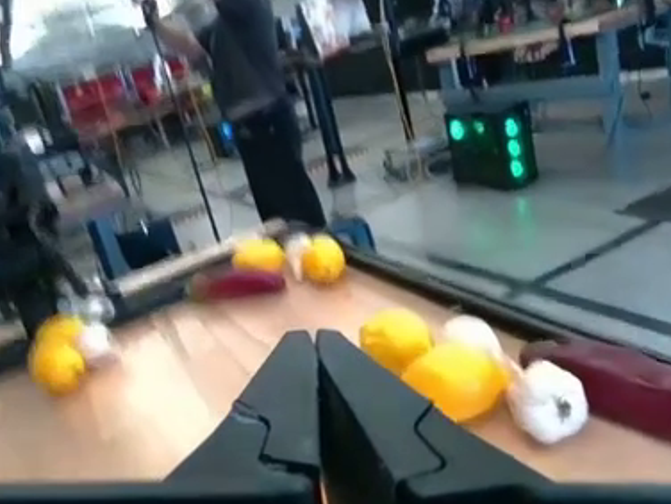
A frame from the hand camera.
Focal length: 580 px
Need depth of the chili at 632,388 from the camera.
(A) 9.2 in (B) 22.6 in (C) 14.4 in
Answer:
(C) 14.4 in
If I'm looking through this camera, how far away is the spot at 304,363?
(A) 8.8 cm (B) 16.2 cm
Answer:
(A) 8.8 cm
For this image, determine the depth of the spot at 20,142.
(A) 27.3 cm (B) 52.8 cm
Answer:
(B) 52.8 cm
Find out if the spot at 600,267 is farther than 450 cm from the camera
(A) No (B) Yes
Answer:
(A) No
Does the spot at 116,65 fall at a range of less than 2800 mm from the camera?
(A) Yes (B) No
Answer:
(B) No
